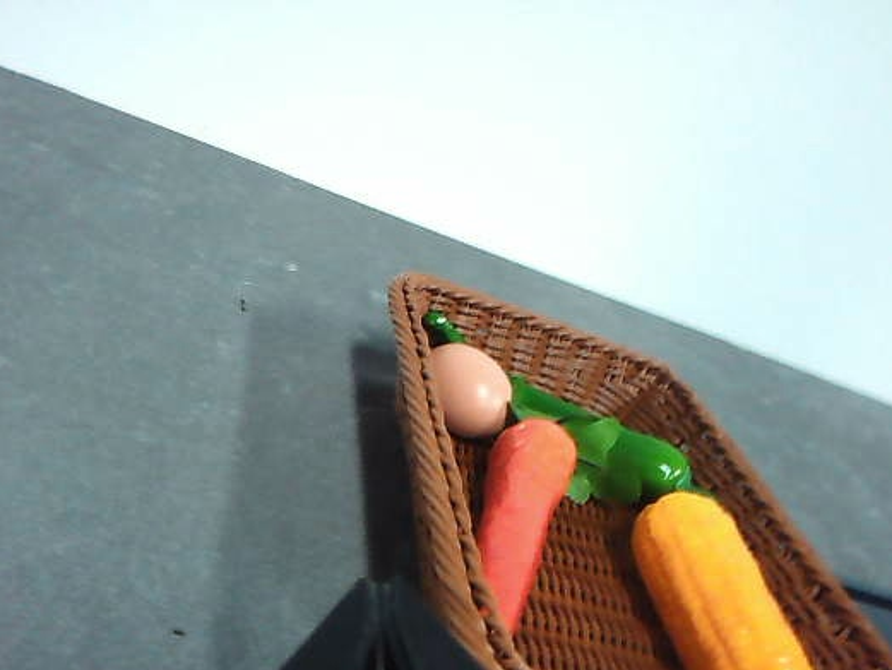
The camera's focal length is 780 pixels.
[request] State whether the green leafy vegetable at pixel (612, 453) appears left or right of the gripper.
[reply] Right
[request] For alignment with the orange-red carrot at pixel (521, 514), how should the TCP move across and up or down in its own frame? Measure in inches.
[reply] 2 in to the right / 3 in down
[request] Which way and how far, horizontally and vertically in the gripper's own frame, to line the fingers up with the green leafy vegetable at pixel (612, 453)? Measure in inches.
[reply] 5 in to the right / 4 in down
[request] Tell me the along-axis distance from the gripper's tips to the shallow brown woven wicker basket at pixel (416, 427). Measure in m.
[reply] 0.19 m
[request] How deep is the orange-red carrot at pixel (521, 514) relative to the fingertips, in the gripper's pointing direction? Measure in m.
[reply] 0.19 m
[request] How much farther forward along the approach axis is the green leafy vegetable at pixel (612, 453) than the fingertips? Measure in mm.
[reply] 271 mm
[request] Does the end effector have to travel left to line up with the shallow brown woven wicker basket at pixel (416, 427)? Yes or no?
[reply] No
